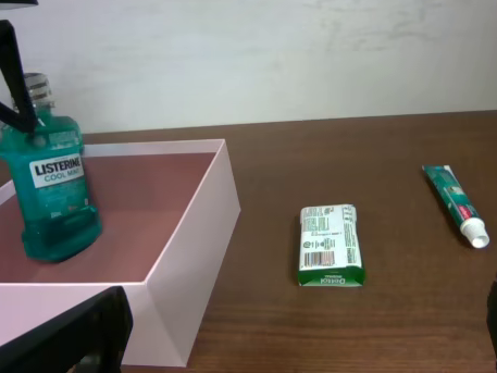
Input: Is the green soap packet at (330, 268) positioned to the left or right of the gripper in this frame?
Output: right
Input: The teal toothpaste tube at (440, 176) on the left side of the tool? Return a boolean.
Output: False
Input: Estimate how far the bottle at (39, 153) sits to the left or right of the gripper tips. (Unit: millimetres) Just the number. Count right as positive.
Output: -223
Input: What's the remaining forward stroke to the green soap packet at (330, 268) in millimetres? Just the number.
Output: 161
